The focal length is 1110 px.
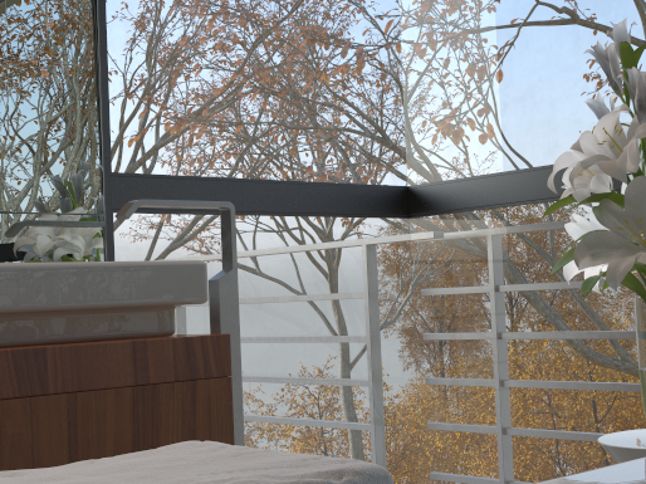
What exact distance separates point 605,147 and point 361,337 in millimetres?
6586

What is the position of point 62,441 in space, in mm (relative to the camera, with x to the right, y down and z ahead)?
(-450, 347, 1969)

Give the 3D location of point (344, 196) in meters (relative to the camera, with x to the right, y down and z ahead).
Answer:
(0.06, -0.12, 3.07)

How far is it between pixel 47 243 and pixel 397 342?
349 centimetres

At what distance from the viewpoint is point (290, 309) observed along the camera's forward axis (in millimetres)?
5476

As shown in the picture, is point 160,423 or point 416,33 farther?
point 416,33

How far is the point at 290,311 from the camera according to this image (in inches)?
214

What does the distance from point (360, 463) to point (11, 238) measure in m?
1.70

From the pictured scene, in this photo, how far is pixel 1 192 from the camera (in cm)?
240

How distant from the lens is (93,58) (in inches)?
102

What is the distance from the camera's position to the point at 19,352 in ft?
6.33

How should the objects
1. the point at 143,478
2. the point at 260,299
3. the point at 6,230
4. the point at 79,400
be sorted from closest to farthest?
1. the point at 143,478
2. the point at 79,400
3. the point at 6,230
4. the point at 260,299

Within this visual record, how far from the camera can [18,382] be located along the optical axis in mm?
1927

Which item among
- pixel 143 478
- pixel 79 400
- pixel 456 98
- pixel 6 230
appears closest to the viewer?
pixel 143 478

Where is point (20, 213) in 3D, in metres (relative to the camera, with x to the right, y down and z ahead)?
(-0.65, -0.06, 2.45)

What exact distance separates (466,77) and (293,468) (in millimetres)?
4923

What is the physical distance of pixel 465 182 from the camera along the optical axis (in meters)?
3.05

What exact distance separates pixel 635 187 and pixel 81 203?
4.09 ft

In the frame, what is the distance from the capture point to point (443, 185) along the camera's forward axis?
3113 millimetres

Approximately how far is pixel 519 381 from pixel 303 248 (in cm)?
186

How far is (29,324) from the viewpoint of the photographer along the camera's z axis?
2063mm

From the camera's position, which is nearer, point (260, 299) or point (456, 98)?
point (456, 98)
